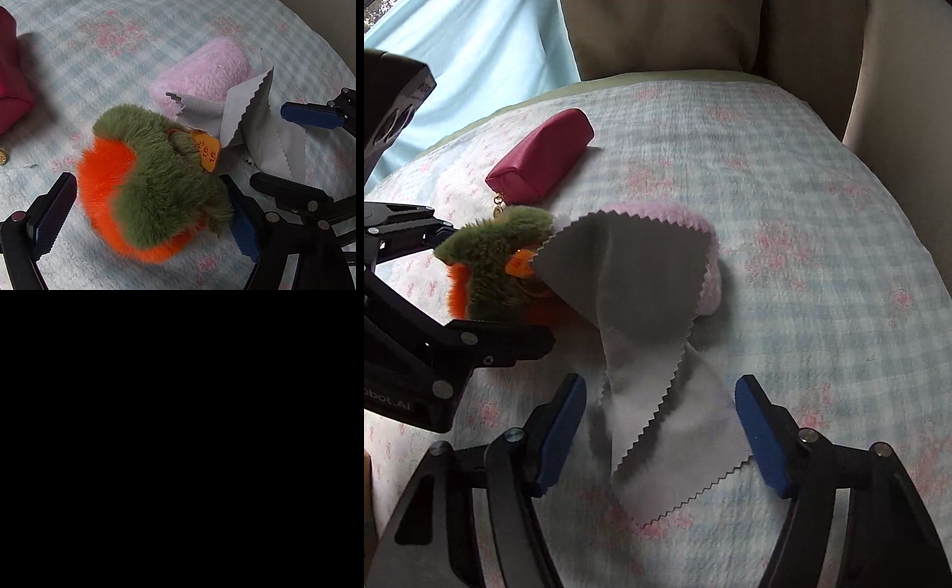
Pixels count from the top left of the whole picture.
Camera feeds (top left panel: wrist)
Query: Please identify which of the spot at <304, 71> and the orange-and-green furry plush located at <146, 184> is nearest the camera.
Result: orange-and-green furry plush located at <146, 184>
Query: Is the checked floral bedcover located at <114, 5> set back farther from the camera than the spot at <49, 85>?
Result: yes
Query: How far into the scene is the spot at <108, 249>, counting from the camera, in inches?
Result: 4.6
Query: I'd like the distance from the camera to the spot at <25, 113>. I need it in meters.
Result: 0.115
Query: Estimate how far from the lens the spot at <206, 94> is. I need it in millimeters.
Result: 102
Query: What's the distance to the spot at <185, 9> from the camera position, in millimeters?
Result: 166
